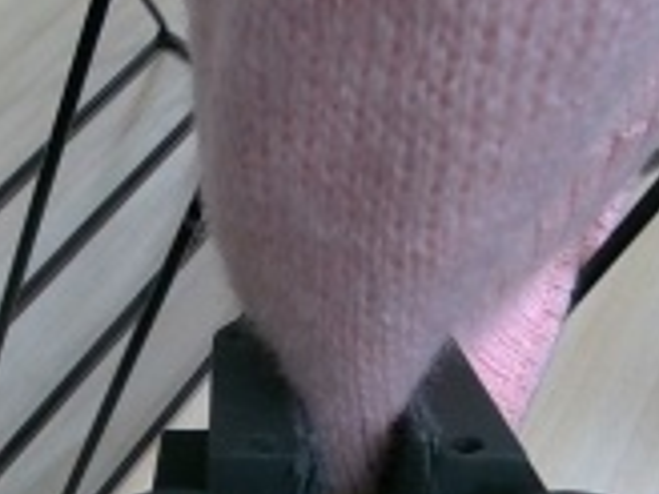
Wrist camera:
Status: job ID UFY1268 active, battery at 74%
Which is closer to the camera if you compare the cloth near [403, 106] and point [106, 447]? Closer: the cloth near [403, 106]
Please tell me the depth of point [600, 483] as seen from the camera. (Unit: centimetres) 30.1 cm from the camera.
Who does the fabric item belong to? The photo can't tell me that.
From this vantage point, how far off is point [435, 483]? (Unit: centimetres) I'd estimate 7.8 cm.
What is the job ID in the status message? The job ID is UFY1268.
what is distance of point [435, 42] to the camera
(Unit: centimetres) Point [435, 42] sits about 6.6 cm away.
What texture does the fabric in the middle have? A knitted texture with rows of small stitches.
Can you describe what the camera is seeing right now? A pink knitted fabric item fills much of the view, with its lower end between dark gripper fingers at the bottom. Behind it are thin black bars, possibly part of a wire rack, over a pale surface that looks like wood.
